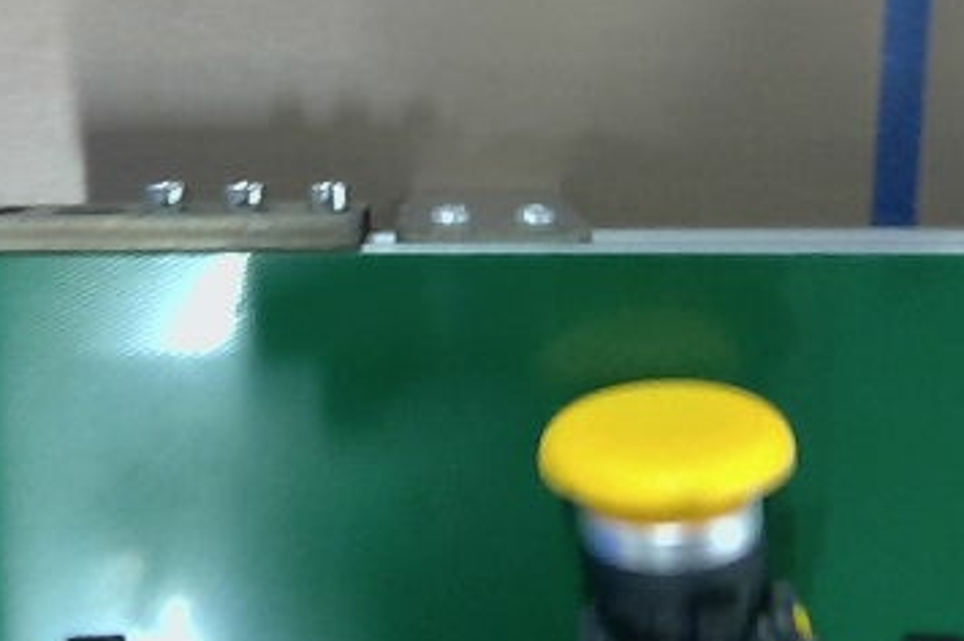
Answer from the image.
is the yellow cap thinner than 5 centimetres across
Return a boolean.

true

how long the yellow cap in real life
Measure in centimeters. No need to be exact. Don't use digits.

four centimetres

